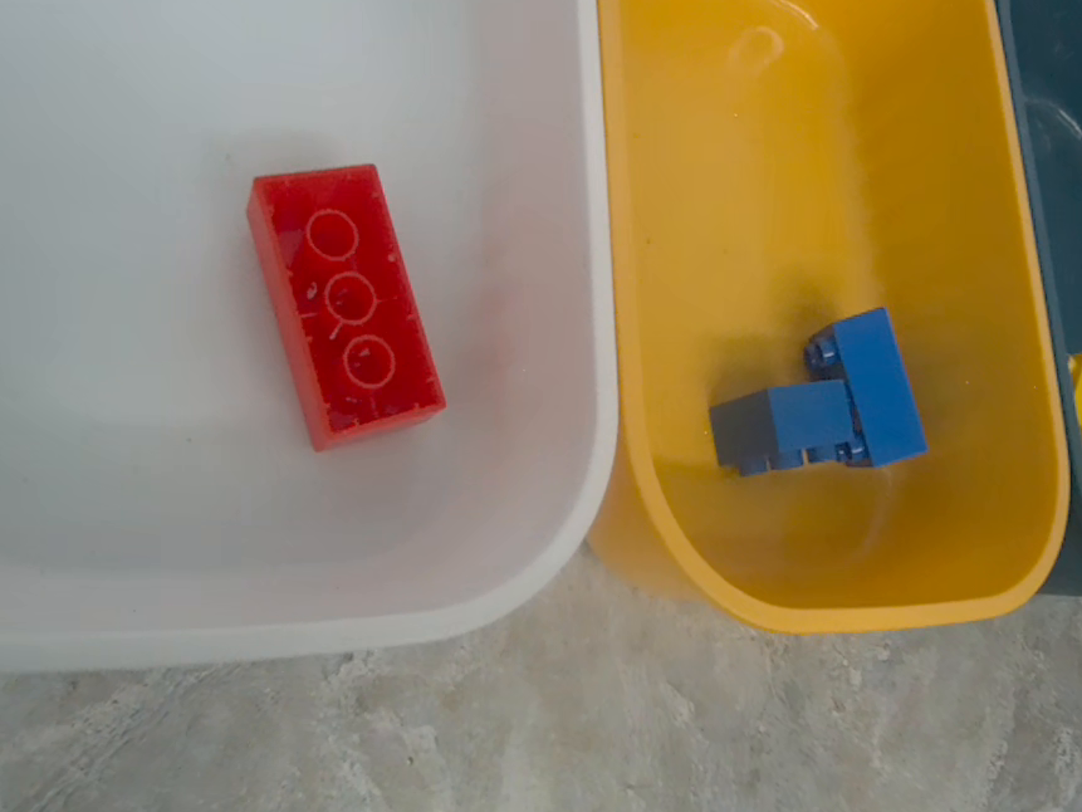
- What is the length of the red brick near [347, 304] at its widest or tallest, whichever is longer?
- approx. 6.5 centimetres
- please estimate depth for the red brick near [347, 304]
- approx. 21.6 centimetres
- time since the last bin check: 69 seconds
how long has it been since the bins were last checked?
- it's been 69 seconds since the last bin check.
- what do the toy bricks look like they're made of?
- plastic
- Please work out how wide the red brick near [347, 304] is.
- approx. 3.4 centimetres
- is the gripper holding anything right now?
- no, nothing in view
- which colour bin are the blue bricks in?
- the yellow one
